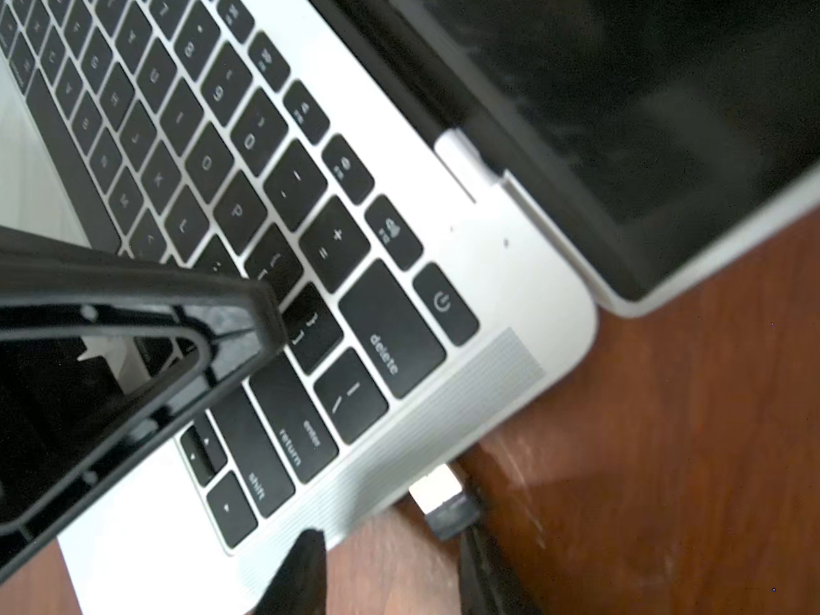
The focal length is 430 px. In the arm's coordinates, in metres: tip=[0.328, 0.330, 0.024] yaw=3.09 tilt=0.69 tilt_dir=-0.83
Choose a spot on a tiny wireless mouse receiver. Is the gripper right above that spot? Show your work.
Tiny wireless mouse receiver: at (443, 497)
Spot straight below the gripper: (429, 536)
Gap right in the picture ≈ 0.007 m
Gap up in the picture ≈ 0.012 m
Picture right, in the arm's axes = (cos(yaw), sin(yaw)) = (cos(3.09), sin(3.09)) = (-0.999, 0.052)
Picture up, in the arm's axes = (-sin(yaw), cos(yaw)) = (-0.052, -0.999)
Move = gap right × picture right + gap up × picture up = 0.007 × (-0.999, 0.052) + 0.012 × (-0.052, -0.999) = (-0.008, -0.012) m
Target = tip + move = (0.328, 0.330) + (-0.008, -0.012) = (0.320, 0.318) m
Length of the move = √((-0.008)² + (-0.012)²) = 0.014 m
Lined up (within 0.02 m)? 0.014 < 0.02, so yes
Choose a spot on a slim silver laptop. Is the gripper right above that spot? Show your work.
Slim silver laptop: at (509, 244)
Spot straight below the gripper: (429, 536)
Gap right in the picture ≈ 0.022 m
Gap up in the picture ≈ 0.063 m
Picture right, in the arm's axes = (cos(yaw), sin(yaw)) = (cos(3.09), sin(3.09)) = (-0.999, 0.052)
Picture up, in the arm's axes = (-sin(yaw), cos(yaw)) = (-0.052, -0.999)
Move = gap right × picture right + gap up × picture up = 0.022 × (-0.999, 0.052) + 0.063 × (-0.052, -0.999) = (-0.025, -0.062) m
Target = tip + move = (0.328, 0.330) + (-0.025, -0.062) = (0.303, 0.268) m
Length of the move = √((-0.025)² + (-0.062)²) = 0.067 m
Lined up (within 0.02 m)? 0.067 ≥ 0.02, so no
